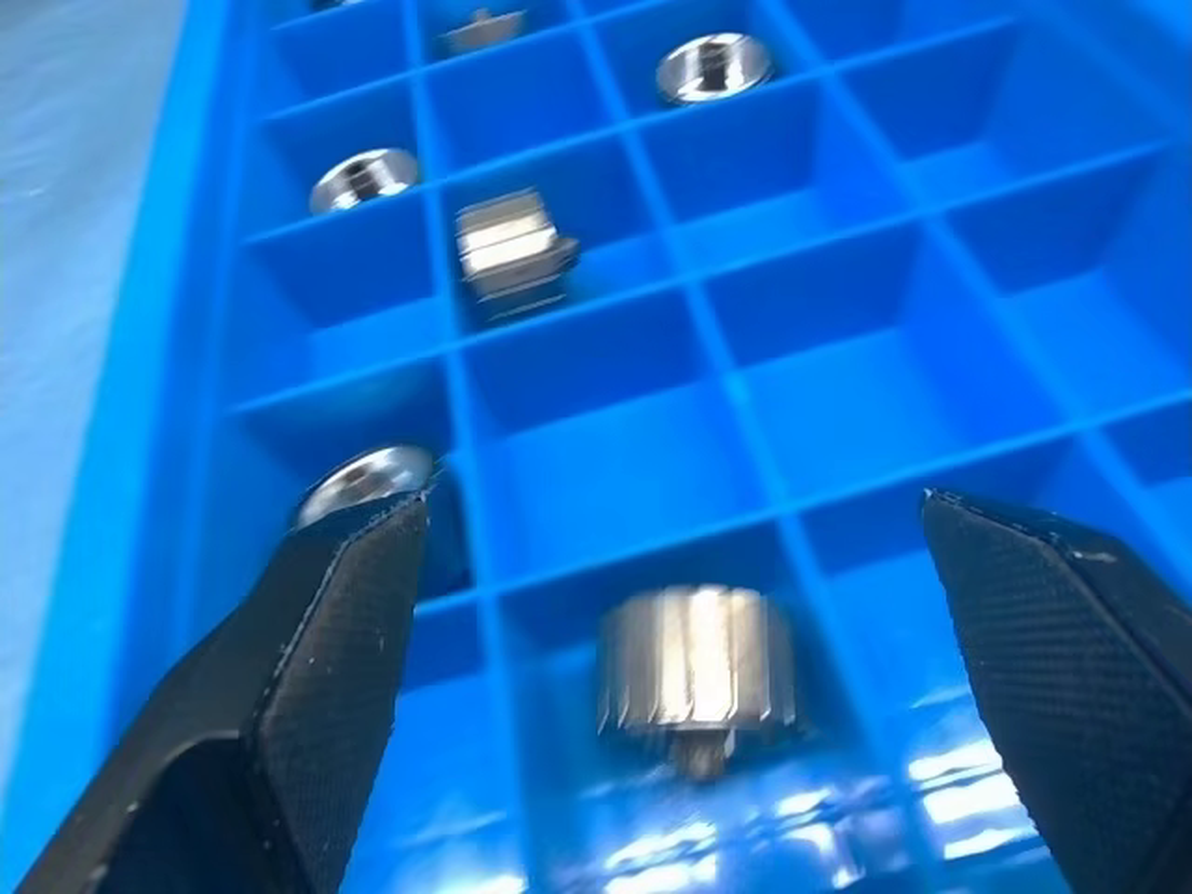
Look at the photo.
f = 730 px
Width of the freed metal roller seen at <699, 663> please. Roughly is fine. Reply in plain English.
Looks like 0.03 metres.
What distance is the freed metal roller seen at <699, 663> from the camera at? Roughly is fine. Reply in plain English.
About 0.12 metres from the camera.
